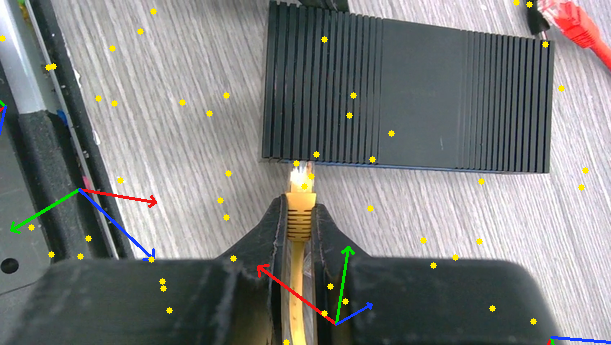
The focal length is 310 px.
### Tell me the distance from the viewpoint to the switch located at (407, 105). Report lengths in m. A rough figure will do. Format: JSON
{"value_m": 0.14}

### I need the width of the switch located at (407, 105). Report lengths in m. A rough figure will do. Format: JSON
{"value_m": 0.06}

